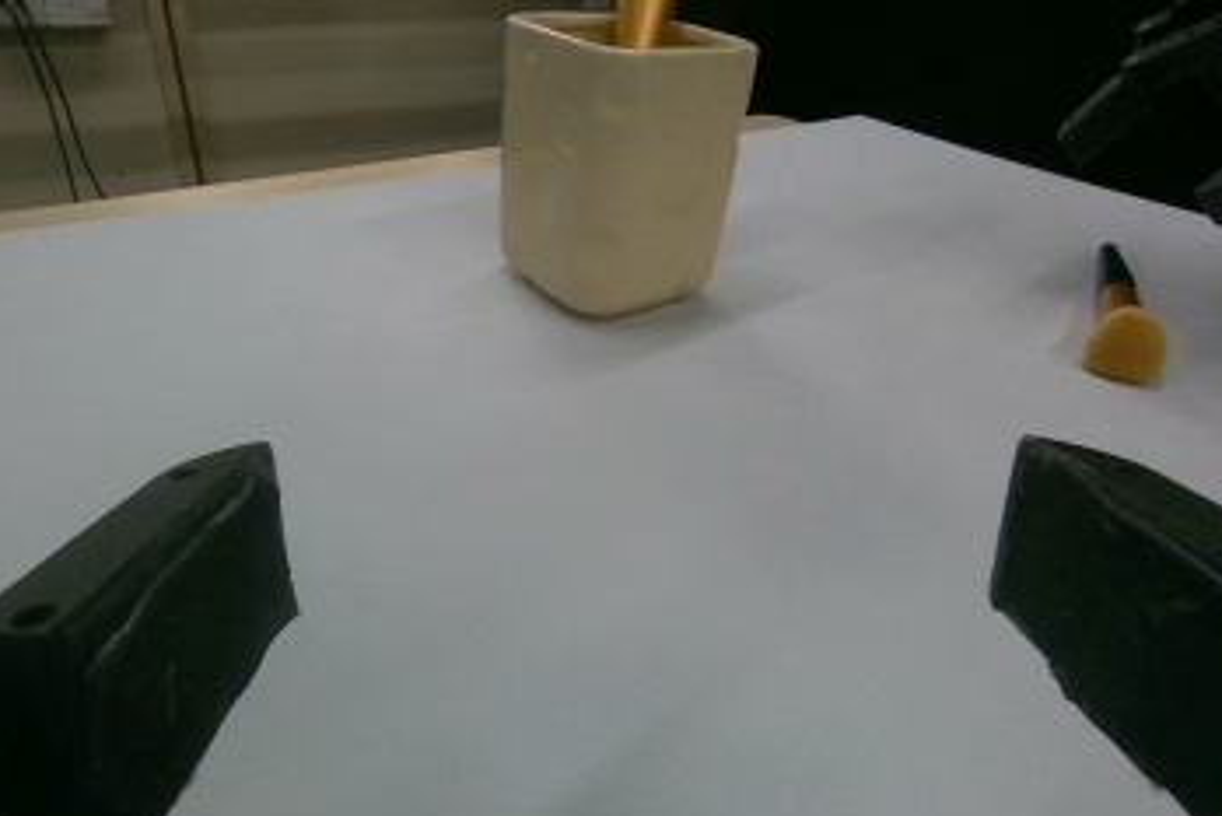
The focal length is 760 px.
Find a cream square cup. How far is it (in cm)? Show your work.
Location: (621, 117)
Opposite edges: (620, 314), (630, 51)
Apparent size = sqrt((630 - 620)^2 + (314 - 51)^2) = 263 px
Real size: about 10.2 cm
Distance from the camera = focal length * real size / apparent size = 760 * 10.2 / 263 = 29.5 cm
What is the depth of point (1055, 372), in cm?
32.6
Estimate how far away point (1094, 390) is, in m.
0.316
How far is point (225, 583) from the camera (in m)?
0.078
